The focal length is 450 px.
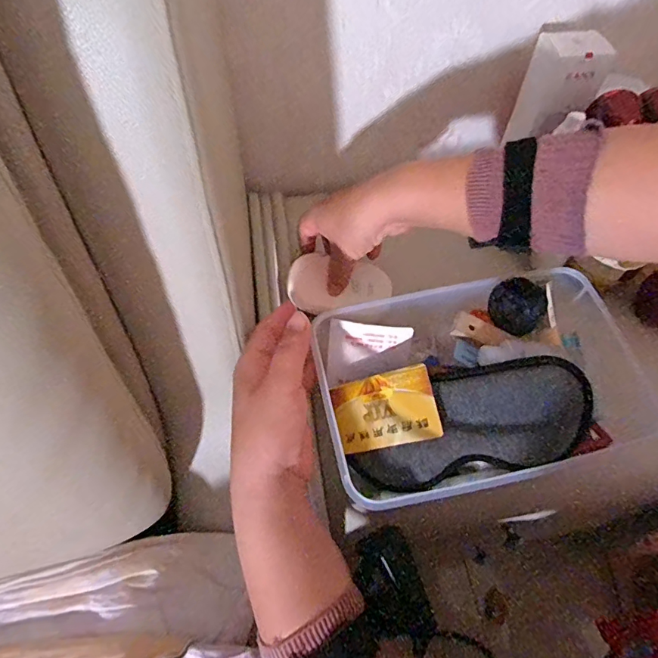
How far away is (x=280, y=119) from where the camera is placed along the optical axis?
48.9cm

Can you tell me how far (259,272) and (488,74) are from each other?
1.100 ft

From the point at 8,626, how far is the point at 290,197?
0.482m

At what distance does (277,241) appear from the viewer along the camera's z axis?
0.516m

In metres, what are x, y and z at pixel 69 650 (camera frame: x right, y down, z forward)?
(-0.191, 0.236, 0.333)

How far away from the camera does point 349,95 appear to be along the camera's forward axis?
492 millimetres

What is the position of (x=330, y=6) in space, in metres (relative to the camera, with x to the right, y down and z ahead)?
(0.001, -0.300, 0.422)

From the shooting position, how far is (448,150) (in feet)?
1.860

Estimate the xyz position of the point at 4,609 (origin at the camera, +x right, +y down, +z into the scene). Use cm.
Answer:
(-24.6, 21.3, 34.4)

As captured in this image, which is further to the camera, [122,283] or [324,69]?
[324,69]

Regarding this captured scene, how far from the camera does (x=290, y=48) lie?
17.47 inches

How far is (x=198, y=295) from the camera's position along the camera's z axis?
32.0 cm

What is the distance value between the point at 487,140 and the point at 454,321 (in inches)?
12.50

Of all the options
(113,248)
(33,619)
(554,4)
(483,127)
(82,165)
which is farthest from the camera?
(483,127)

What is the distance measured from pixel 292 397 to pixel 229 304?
85 millimetres

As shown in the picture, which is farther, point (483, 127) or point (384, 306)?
point (483, 127)

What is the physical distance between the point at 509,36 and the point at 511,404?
385mm

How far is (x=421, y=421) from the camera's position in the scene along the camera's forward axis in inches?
13.12

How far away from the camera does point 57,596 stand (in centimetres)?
34.8

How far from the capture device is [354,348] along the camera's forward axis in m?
0.375

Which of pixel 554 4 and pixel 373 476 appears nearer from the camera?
pixel 373 476

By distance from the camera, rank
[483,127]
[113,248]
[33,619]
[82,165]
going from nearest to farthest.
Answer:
[82,165] < [113,248] < [33,619] < [483,127]

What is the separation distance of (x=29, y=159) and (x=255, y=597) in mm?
284
